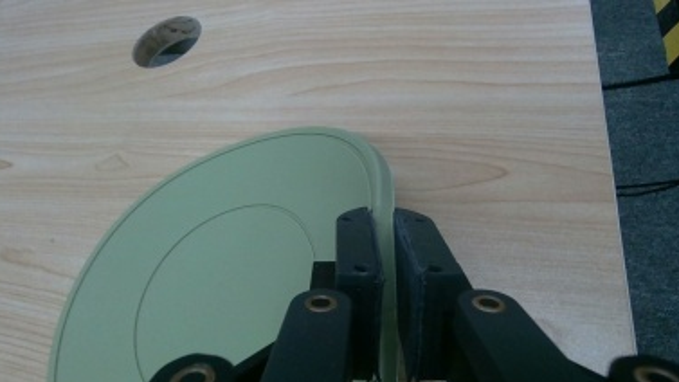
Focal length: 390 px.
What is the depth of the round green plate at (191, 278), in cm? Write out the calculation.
True span ≈ 14.9 cm
Opposite edges: (51, 361), (382, 163)
Span in the image = sqrt((382 - 51)^2 + (361 - 163)^2) = 386 px
Distance from the camera = focal length * true span / span in the image = 390 * 14.9 / 386 = 15.1 cm
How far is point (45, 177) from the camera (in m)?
0.22
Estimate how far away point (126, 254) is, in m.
0.17
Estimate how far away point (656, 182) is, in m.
0.81
